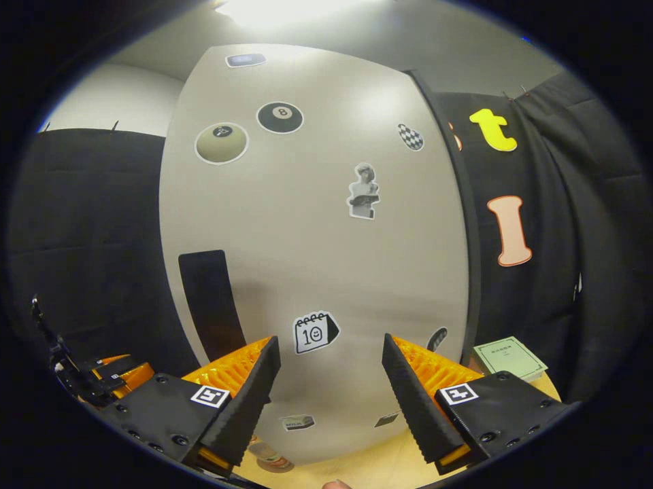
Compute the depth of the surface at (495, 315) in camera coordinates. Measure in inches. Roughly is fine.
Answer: Maybe 23 inches.
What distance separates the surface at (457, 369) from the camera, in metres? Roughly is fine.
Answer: 0.08 metres from the camera.
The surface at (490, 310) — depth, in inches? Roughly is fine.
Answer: 24 inches from the camera.
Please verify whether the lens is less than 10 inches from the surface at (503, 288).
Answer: No
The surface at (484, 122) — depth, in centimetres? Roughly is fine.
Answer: It's 61 centimetres away.
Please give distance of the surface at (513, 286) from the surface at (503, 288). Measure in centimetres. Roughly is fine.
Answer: That's roughly 5 centimetres.
